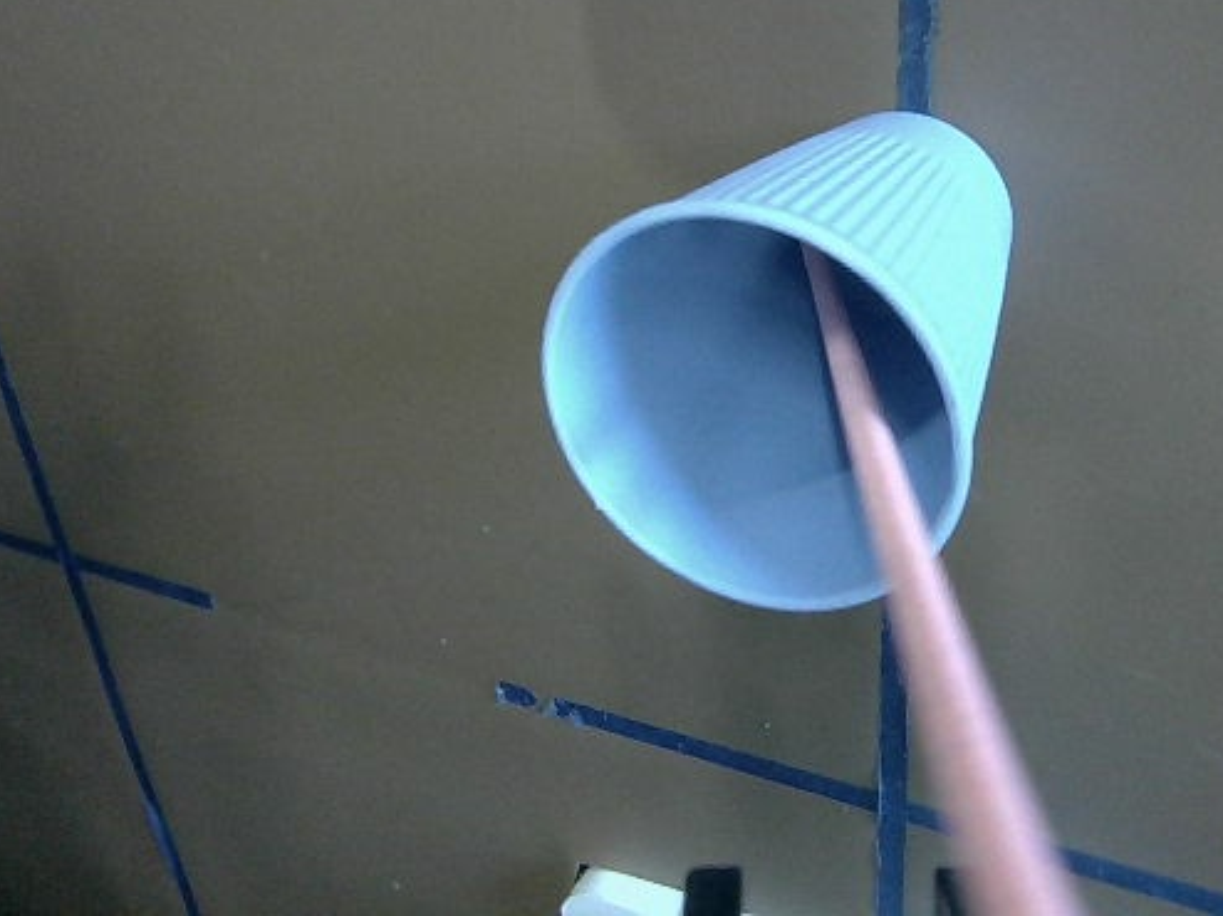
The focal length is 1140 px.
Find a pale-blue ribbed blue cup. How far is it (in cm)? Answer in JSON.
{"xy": [687, 365], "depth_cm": 25.5}
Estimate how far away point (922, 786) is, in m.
0.369
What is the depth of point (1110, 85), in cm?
25.9
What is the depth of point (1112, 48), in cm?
25.6
